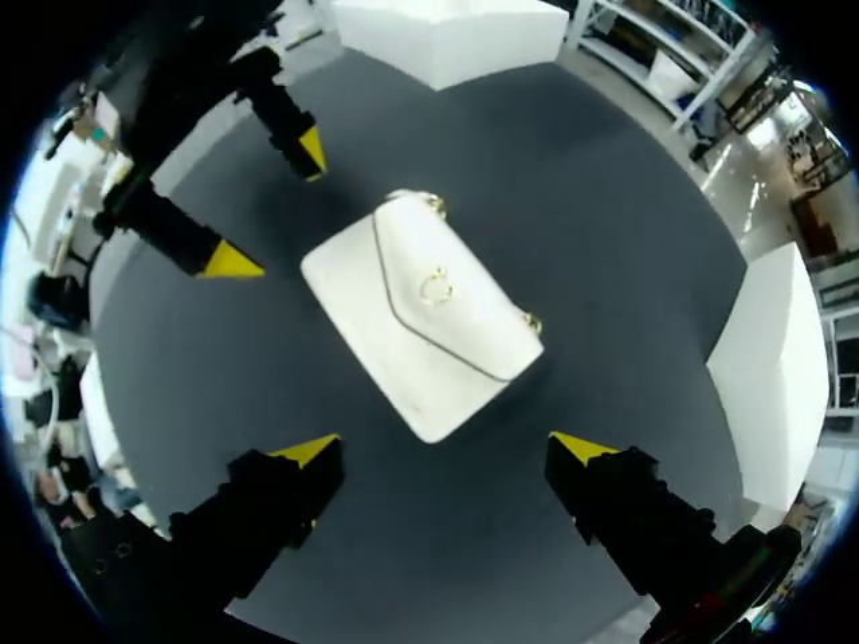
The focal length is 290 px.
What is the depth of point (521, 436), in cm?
27.3
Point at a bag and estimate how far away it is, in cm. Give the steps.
Location: (423, 329)
Opposite edges: (358, 360), (481, 264)
Apparent size = sqrt((481 - 358)^2 + (360 - 264)^2) = 156 px
Physical size ≈ 13.0 cm
Depth = focal length * physical size / apparent size = 290 * 13.0 / 156 = 24.2 cm
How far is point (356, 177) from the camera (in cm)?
31.0
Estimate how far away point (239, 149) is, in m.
0.33
